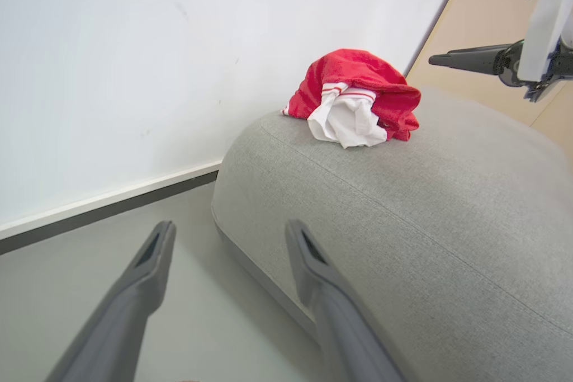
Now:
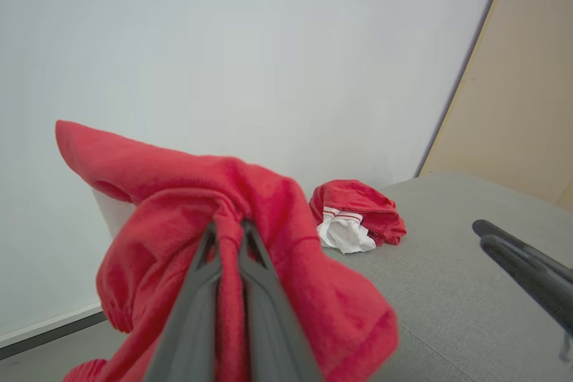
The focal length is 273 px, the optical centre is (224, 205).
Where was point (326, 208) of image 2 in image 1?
[327, 86]
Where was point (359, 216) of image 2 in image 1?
[372, 95]
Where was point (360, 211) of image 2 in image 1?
[374, 87]
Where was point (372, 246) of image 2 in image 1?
[381, 138]
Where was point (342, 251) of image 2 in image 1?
[344, 144]
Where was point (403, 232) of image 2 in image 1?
[415, 125]
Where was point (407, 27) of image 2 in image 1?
out of view
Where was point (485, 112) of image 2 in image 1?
[477, 23]
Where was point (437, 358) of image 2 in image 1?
[464, 270]
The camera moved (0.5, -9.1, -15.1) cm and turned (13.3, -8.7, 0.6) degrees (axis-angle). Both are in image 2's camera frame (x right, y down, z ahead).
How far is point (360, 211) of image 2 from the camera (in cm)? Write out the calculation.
Match in image 1: (374, 87)
Lens distortion: small
With the camera's turn undone = (374, 87) rotated by (-13.3, 8.7, -0.6) degrees = (418, 147)
Disparity in y = 147 − 211 = -64 px
Pixels from centre = 147 − 205 = -58 px
Depth = (focal length × move down − pixels from centre × move ahead) ÷ disparity = (273 × (-9.1) − (-58) × (-15.1)) ÷ (-64) = (-2484.3 − 875.8) ÷ (-64) = -3360.1 ÷ (-64) = 52.5 cm
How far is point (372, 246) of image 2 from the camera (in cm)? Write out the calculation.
Match in image 1: (381, 138)
Lens distortion: small
With the camera's turn undone = (381, 138) rotated by (-13.3, 8.7, -0.6) degrees = (435, 197)
Disparity in x = 435 − 372 = 63 px
Pixels from centre = 435 − 224 = 211 px
Depth = (focal length × move right − pixels from centre × move ahead) ÷ disparity = (273 × 0.5 − 211 × (-15.1)) ÷ 63 = (136.5 − (-3186.1)) ÷ 63 = 3322.6 ÷ 63 = 52.7 cm
